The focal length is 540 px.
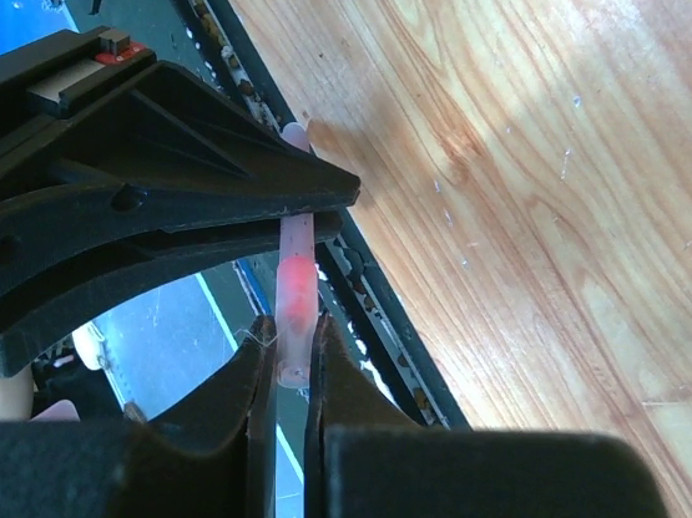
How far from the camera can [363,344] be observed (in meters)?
0.24

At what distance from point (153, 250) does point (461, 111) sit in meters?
0.10

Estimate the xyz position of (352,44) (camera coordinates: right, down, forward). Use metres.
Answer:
(0.002, -0.075, 0.188)

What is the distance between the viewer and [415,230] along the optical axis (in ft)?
0.64

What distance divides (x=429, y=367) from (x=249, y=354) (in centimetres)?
15.0

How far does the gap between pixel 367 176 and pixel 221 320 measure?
18.2 cm

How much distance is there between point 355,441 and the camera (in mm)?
33

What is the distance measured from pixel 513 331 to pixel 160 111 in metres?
0.13

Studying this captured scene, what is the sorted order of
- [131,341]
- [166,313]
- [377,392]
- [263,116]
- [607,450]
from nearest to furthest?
[607,450] < [377,392] < [263,116] < [166,313] < [131,341]

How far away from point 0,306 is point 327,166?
0.354ft

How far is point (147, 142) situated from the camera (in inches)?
6.51

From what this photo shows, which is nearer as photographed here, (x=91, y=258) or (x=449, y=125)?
(x=91, y=258)

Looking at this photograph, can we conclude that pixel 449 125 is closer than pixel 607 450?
No

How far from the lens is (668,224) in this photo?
13.1 cm

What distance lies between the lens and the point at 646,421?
0.15 meters

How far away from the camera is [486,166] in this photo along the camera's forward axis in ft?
0.54

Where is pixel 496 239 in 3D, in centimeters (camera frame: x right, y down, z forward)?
(4.7, -0.6, 16.9)

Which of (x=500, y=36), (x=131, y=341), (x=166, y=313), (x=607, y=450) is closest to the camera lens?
(x=607, y=450)

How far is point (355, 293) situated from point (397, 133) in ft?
0.30

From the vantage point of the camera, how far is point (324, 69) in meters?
0.20

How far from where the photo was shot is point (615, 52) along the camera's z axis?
12.7cm

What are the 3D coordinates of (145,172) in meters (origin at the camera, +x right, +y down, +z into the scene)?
(-0.059, -0.025, 0.154)
